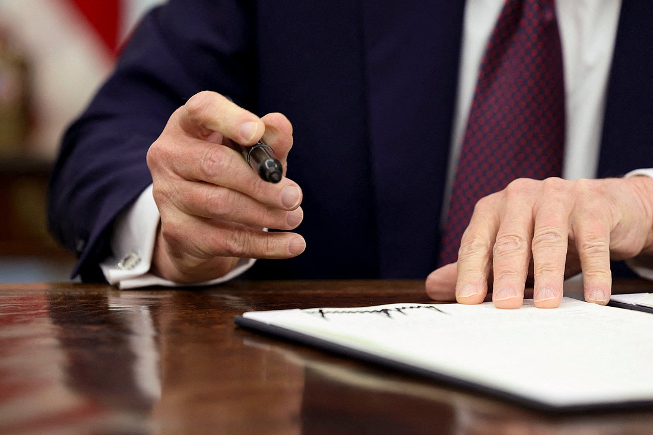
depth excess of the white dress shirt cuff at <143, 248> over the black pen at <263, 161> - 15.0 cm
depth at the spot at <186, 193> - 63.7 cm
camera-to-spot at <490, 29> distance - 89.5 cm
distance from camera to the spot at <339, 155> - 93.0 cm
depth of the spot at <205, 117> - 60.4 cm
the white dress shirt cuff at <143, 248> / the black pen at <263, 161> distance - 18.3 cm
